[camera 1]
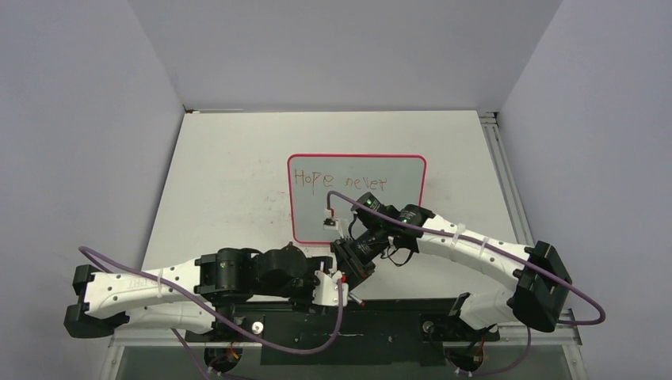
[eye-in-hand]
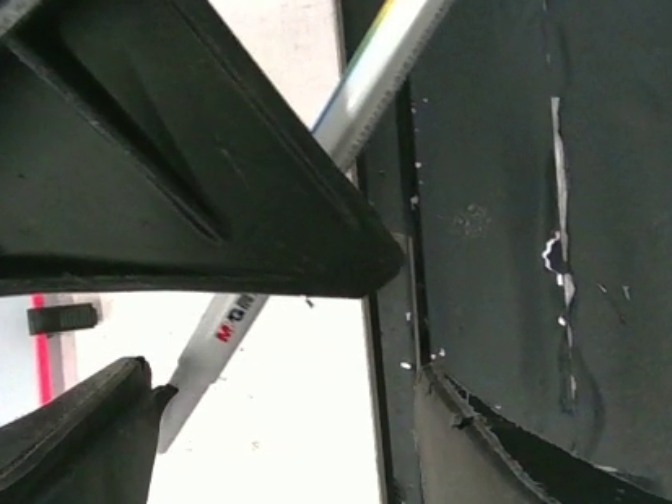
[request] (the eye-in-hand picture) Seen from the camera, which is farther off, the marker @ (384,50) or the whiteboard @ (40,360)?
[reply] whiteboard
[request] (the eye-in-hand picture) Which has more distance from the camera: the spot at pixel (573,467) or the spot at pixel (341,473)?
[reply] spot at pixel (341,473)
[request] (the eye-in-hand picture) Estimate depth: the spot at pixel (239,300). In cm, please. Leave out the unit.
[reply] 14.5
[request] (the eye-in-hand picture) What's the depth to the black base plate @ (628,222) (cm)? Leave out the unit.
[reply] 30.3
